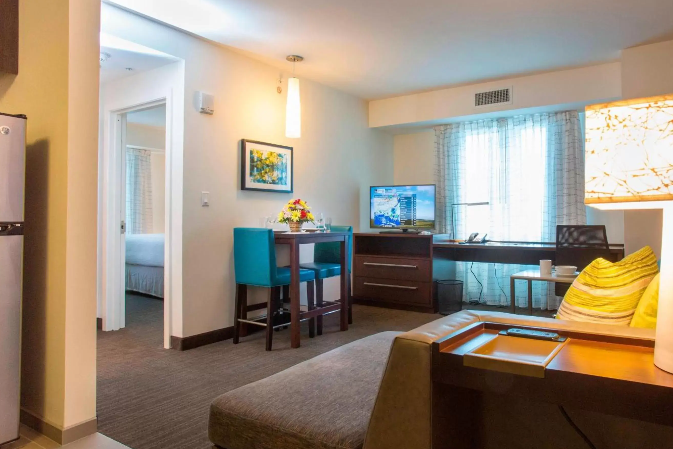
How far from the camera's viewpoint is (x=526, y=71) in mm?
4434

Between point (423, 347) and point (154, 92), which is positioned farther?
point (154, 92)

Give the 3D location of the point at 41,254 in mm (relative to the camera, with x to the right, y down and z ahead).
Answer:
(-1386, 143, 2175)

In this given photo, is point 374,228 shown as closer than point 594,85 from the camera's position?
No

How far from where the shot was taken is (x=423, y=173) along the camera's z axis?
591 centimetres

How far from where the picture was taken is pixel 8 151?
1956mm

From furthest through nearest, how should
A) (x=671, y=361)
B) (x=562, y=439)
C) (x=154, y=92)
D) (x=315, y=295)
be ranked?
(x=315, y=295) → (x=154, y=92) → (x=562, y=439) → (x=671, y=361)

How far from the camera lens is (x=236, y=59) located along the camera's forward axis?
397cm

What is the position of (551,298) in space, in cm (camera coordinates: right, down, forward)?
(229, 79, 473)

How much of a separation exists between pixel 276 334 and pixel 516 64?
334 cm

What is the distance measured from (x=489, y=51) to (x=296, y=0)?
1.84m

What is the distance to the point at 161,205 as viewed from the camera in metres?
7.67

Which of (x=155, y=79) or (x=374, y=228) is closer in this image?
(x=155, y=79)

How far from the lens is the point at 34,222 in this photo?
2224 millimetres

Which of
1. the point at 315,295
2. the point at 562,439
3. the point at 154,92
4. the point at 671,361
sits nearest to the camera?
the point at 671,361

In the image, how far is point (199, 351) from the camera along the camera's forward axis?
11.4 feet

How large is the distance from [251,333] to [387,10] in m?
2.83

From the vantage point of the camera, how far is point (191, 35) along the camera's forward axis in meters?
3.60

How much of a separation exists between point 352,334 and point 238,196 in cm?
155

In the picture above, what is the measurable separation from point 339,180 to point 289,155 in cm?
89

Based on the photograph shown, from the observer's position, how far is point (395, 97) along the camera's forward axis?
214 inches

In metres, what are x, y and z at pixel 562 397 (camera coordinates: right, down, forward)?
(0.42, 0.32, 0.83)

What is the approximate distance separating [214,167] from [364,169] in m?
2.23
